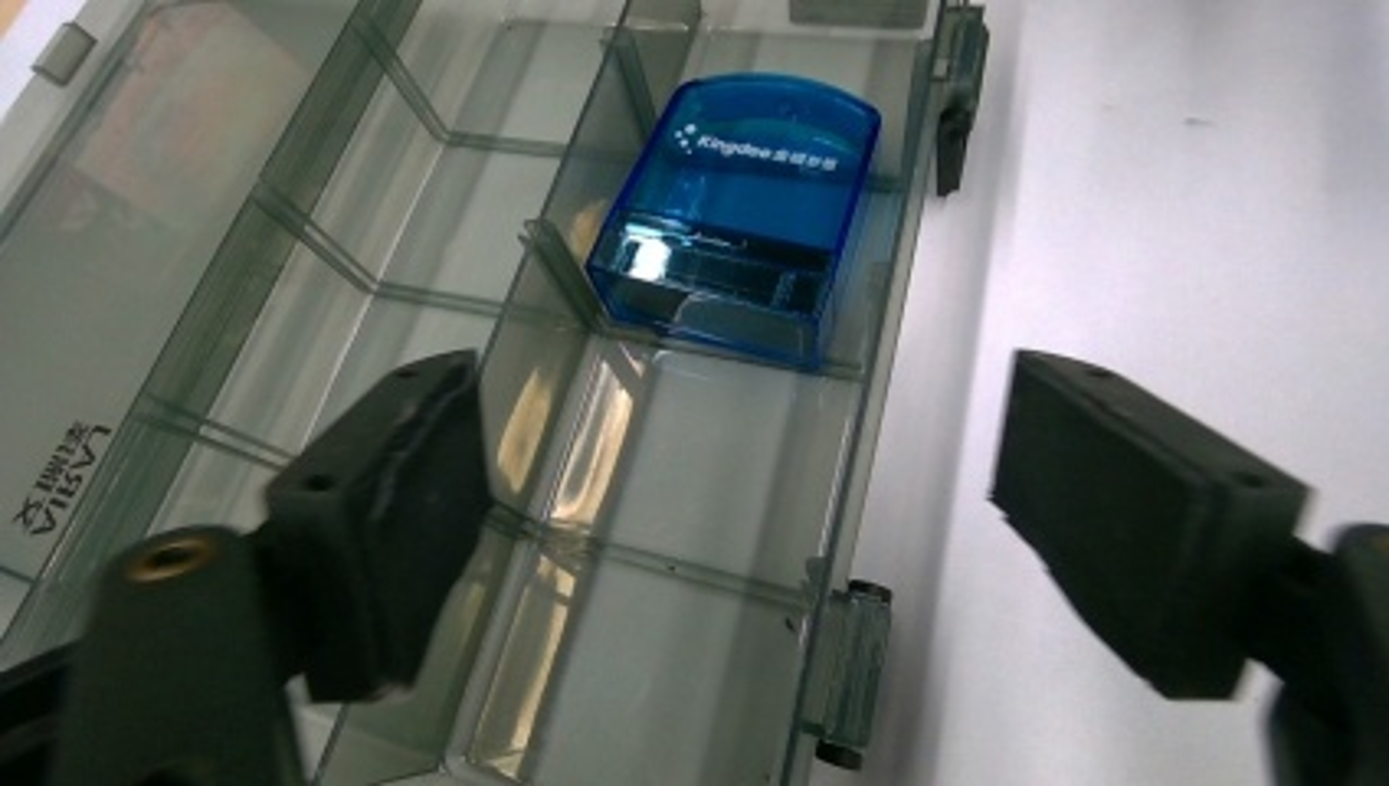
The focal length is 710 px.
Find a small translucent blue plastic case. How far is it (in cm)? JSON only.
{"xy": [715, 253], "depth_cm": 14.2}
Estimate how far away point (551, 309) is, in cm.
14.2
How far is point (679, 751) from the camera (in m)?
0.131
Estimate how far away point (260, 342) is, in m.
0.174
